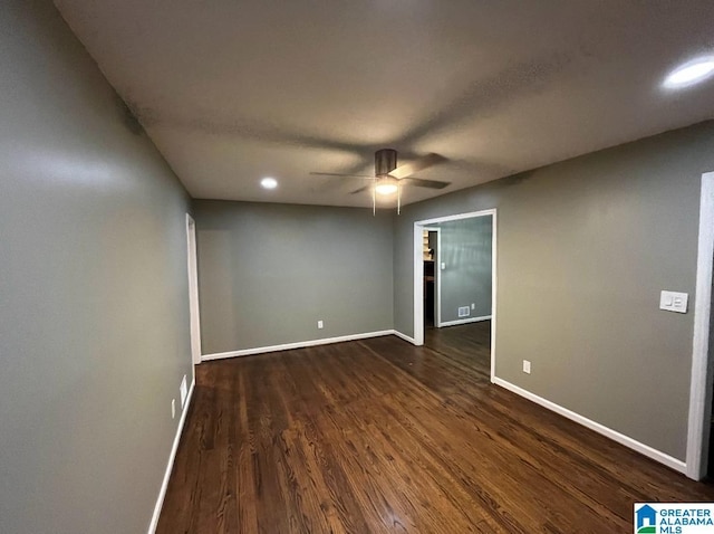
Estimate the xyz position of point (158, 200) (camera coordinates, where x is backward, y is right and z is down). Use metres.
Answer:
(-2.12, -1.41, -0.47)

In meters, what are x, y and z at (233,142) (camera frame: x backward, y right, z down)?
(-2.05, -0.85, -0.86)

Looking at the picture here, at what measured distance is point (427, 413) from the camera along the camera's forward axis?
2.79 meters

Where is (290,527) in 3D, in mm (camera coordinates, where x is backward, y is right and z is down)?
(-1640, -366, 1435)

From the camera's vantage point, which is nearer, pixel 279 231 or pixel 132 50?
pixel 132 50

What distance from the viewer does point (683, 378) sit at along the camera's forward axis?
1.99 m

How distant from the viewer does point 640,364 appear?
219 cm

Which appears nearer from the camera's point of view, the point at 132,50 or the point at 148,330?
the point at 132,50

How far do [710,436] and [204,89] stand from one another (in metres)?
3.84

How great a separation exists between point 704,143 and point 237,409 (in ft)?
13.5

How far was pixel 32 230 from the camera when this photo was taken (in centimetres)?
78

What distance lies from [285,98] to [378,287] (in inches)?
157

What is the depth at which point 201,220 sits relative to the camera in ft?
13.5

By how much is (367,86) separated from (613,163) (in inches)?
83.9

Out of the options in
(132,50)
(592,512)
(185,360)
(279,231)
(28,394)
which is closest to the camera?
(28,394)

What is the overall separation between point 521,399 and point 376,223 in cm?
326

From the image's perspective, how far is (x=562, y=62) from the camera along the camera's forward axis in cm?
124

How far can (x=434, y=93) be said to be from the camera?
4.80 feet

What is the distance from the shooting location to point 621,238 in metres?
2.26

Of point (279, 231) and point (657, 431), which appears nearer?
point (657, 431)

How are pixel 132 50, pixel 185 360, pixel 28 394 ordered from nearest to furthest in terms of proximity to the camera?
pixel 28 394, pixel 132 50, pixel 185 360

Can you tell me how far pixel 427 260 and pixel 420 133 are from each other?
4.44m

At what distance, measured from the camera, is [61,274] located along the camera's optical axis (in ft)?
2.99
